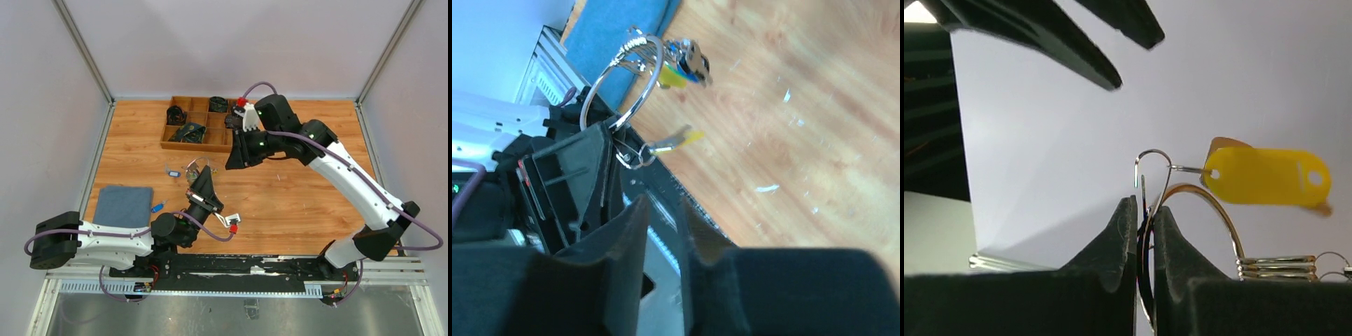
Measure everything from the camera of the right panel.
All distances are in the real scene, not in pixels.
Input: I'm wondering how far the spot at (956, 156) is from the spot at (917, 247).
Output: 1.04 meters
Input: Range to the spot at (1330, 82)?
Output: 0.60 meters
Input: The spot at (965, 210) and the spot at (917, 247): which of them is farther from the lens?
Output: the spot at (965, 210)
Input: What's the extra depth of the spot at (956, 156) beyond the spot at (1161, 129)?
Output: 1.72 meters
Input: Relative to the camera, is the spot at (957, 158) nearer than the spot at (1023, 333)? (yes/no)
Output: no
